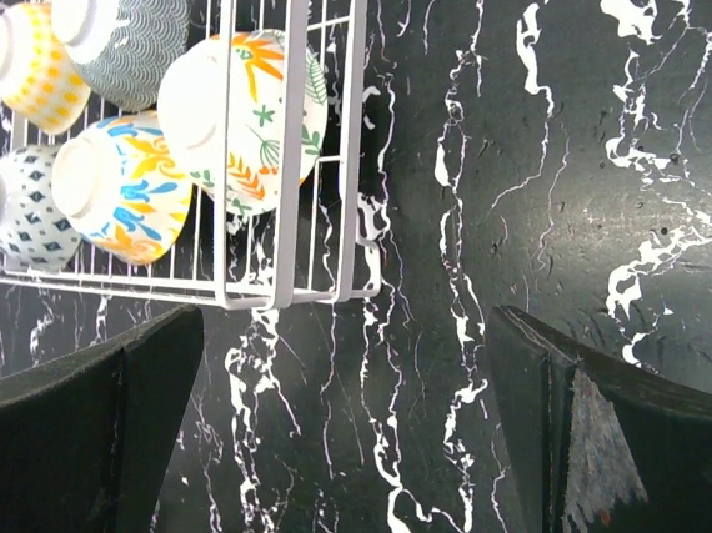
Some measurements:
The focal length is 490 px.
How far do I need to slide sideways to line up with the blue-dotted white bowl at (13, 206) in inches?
11.0 inches to the left
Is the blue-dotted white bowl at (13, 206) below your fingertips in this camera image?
no
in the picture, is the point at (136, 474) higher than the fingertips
no
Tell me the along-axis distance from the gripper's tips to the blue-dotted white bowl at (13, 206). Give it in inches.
8.1 inches
